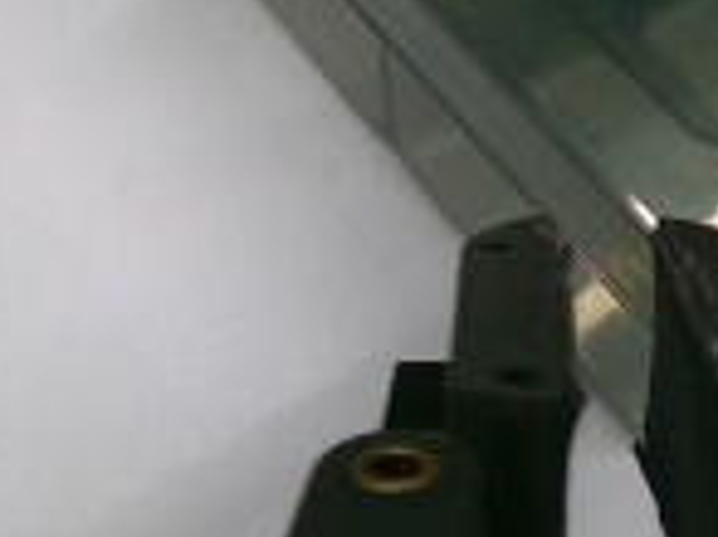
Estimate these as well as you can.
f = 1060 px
From the point at (378,510), how far is the point at (148,212)? Report lengths in cm.
Answer:
10.9 cm
From the point at (26,417), how far is the point at (432,163)? Report lengths in cm.
Answer:
6.6 cm
From the point at (2,21), how far is the point at (525,471)? Report lengths in cm.
Answer:
14.9 cm
For this image, is the camera closer to the point at (26,417) or not, when compared with the point at (2,21)? Yes or no?
Answer:
yes
How far off is the point at (148,534) from whoever took this picture? Report lengths in cm.
Answer:
14.1 cm
